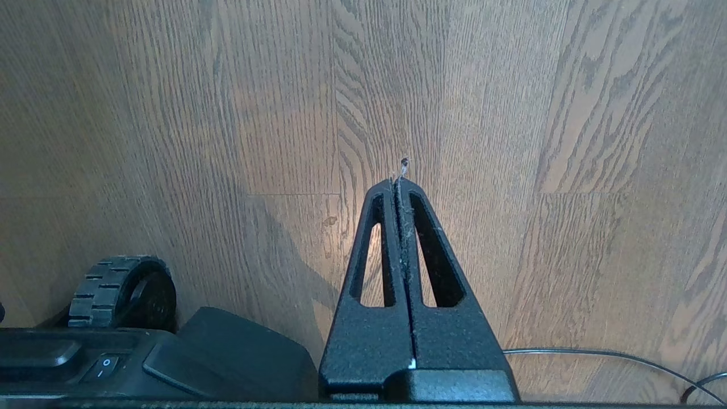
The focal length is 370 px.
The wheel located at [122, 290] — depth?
435 millimeters
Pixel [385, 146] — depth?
452 millimeters
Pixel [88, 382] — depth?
319 millimeters
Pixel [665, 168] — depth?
453 millimeters
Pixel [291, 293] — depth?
551 millimeters
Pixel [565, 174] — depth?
457 millimeters
